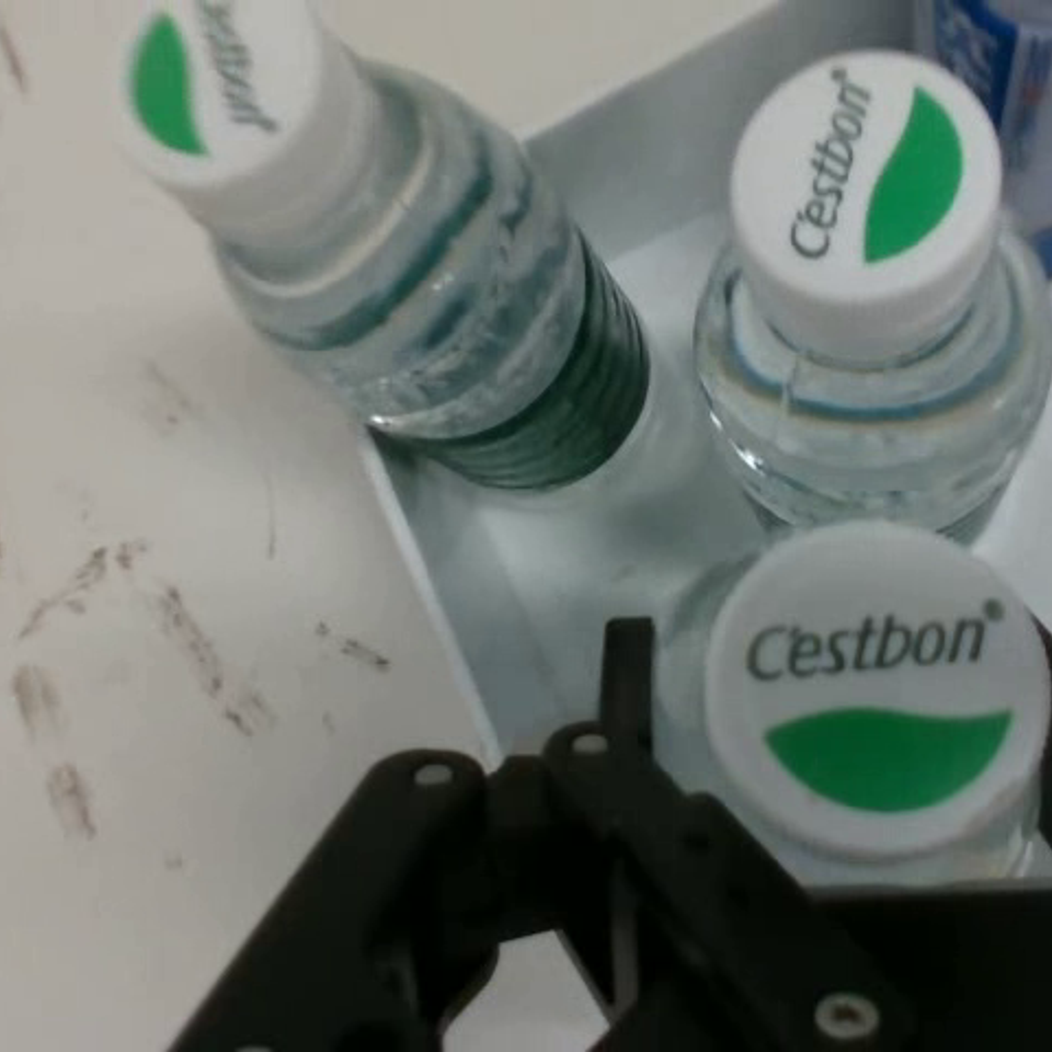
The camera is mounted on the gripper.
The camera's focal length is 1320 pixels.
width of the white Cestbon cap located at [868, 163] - 3.1 cm
